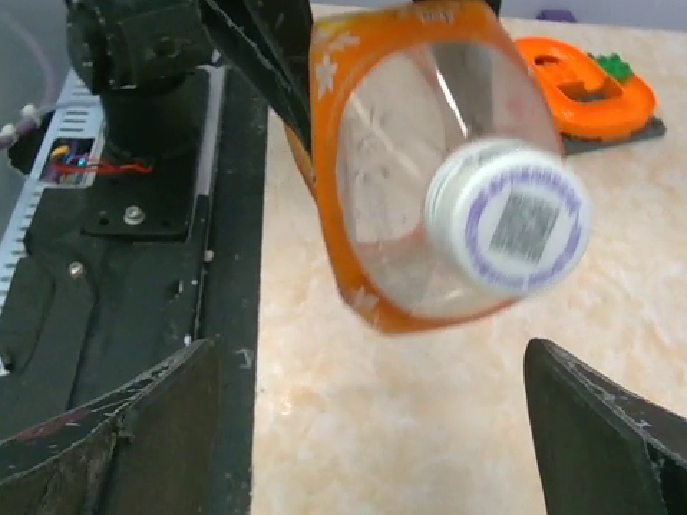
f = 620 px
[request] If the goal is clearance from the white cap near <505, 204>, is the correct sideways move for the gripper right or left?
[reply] left
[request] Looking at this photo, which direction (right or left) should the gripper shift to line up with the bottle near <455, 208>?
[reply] right
